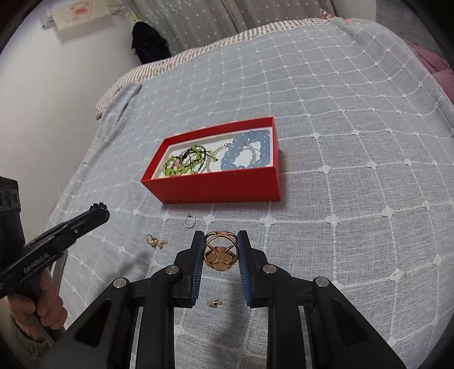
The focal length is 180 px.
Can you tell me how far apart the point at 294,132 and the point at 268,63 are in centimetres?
37.6

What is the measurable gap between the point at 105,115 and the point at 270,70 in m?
0.88

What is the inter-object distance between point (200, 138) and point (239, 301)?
0.22 meters

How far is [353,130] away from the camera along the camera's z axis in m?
0.20

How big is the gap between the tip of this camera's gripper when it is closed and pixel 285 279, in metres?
0.07

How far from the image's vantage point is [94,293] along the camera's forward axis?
20.2cm

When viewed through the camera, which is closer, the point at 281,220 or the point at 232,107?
the point at 281,220

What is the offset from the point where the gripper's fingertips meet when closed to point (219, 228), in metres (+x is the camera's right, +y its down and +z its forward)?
(-0.004, 0.007, 0.072)

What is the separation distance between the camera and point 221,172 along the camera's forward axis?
0.574ft

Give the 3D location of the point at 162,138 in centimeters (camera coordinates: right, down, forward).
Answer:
(-15.5, -13.7, 42.2)

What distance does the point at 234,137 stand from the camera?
0.752 feet

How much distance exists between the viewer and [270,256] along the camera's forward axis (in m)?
0.16

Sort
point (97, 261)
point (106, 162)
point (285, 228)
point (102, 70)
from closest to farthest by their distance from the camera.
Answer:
1. point (285, 228)
2. point (97, 261)
3. point (106, 162)
4. point (102, 70)

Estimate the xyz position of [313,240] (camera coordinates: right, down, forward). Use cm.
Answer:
(9.0, 4.8, 14.9)

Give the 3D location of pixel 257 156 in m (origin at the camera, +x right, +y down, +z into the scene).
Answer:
(0.040, -0.039, 0.192)

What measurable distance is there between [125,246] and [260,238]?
211 millimetres

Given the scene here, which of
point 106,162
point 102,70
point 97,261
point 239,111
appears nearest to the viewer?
point 97,261

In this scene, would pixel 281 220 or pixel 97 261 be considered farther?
pixel 97 261

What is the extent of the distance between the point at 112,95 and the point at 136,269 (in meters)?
1.03

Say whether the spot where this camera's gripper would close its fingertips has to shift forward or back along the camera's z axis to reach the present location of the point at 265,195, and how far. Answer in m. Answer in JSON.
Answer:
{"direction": "forward", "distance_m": 0.060}

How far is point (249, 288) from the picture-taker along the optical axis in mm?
67

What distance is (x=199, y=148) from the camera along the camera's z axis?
243 millimetres

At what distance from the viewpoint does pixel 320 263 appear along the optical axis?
0.13 metres

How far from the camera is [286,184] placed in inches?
8.01

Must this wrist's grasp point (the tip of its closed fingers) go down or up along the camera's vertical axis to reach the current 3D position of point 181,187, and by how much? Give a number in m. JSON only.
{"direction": "up", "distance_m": 0.041}

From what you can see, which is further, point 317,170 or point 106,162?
point 106,162

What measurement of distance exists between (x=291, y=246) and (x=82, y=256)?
15.79 inches
